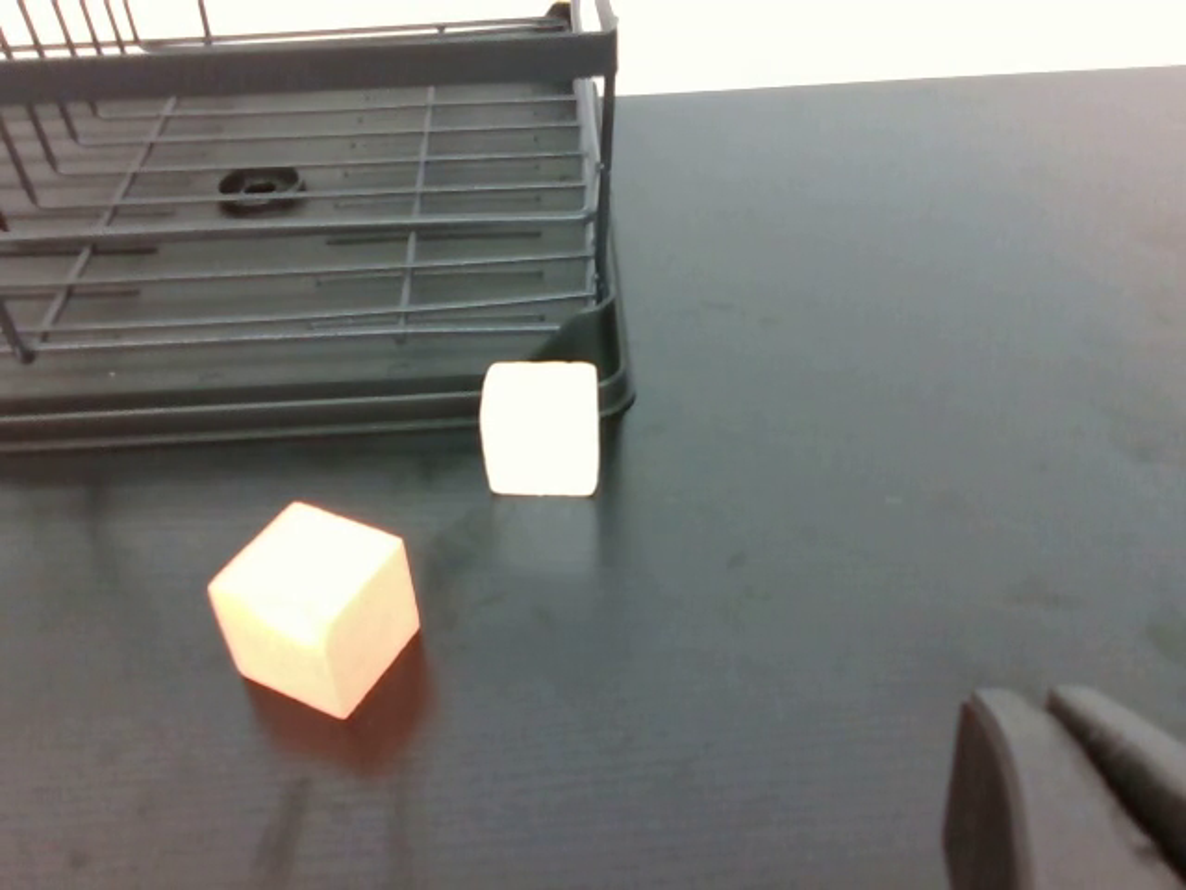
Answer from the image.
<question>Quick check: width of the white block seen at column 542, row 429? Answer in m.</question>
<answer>About 0.039 m</answer>
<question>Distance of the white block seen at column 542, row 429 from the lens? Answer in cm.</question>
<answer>About 37.3 cm</answer>
